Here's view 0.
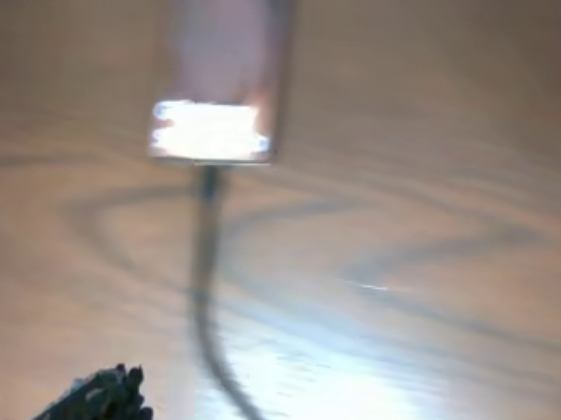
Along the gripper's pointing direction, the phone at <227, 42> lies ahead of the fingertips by 30.0 centimetres.
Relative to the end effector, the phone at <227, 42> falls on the left.
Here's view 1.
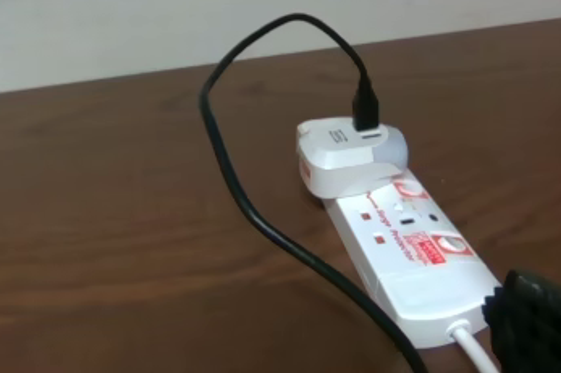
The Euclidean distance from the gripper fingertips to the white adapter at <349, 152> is 26.0 centimetres.
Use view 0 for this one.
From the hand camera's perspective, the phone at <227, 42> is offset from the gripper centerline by 1.5 centimetres up.
